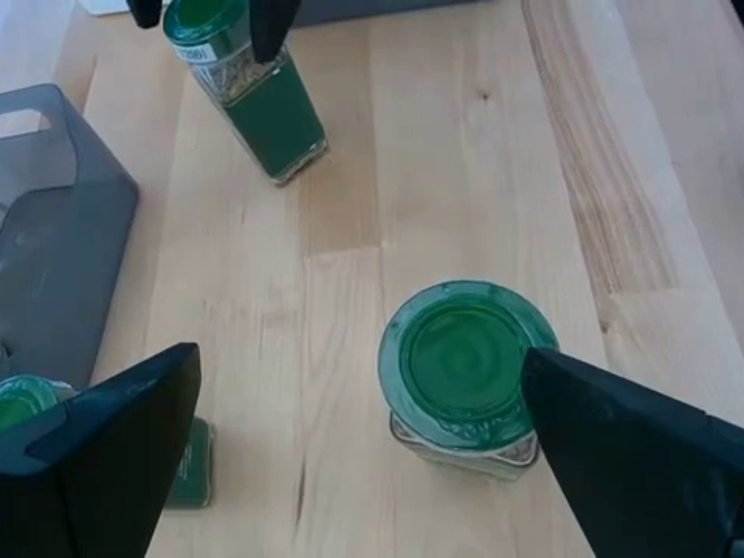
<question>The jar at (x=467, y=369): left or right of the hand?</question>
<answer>Right.</answer>
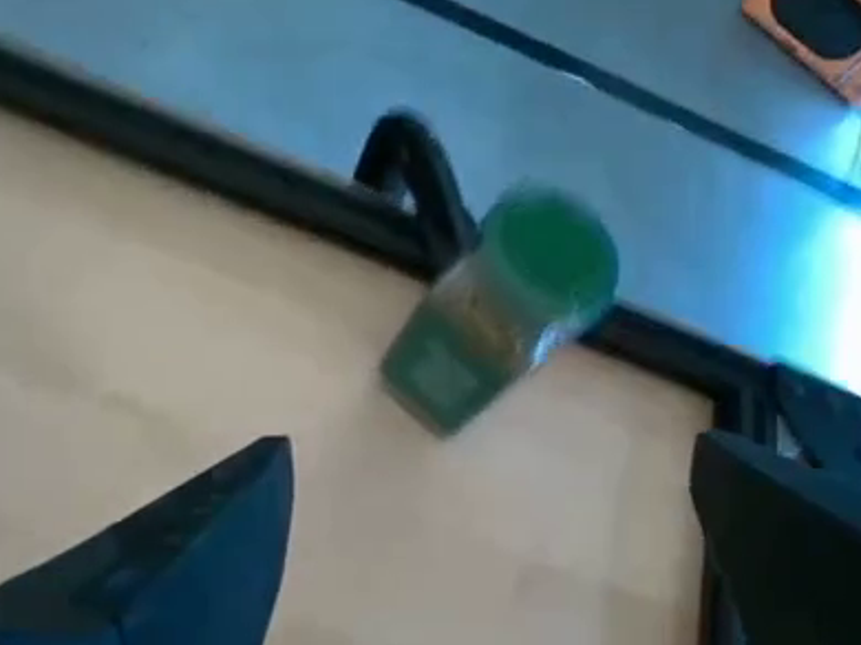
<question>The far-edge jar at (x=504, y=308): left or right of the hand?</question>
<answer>Right.</answer>
